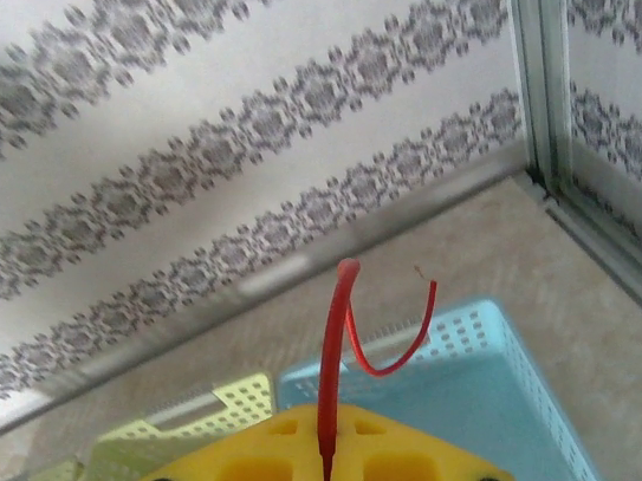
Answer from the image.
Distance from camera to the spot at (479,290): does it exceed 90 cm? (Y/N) N.
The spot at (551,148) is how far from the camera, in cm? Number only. 55.2
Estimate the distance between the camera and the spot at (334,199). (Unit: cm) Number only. 55.8
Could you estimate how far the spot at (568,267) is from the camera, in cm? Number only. 46.3
